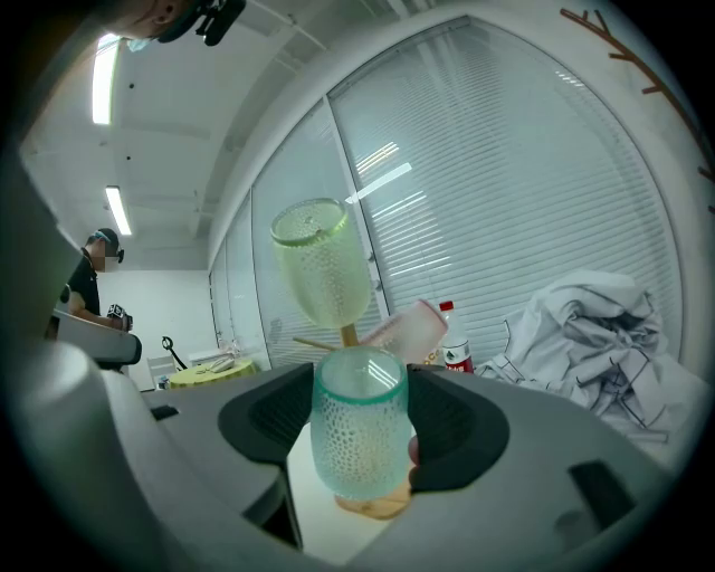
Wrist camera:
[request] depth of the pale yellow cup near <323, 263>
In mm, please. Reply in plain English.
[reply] It's 105 millimeters away.
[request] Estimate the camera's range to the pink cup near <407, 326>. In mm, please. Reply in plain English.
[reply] That's 191 millimeters.
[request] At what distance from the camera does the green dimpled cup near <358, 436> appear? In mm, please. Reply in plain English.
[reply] Estimated at 71 millimeters.
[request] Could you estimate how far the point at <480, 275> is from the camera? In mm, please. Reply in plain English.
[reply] About 416 millimeters from the camera.
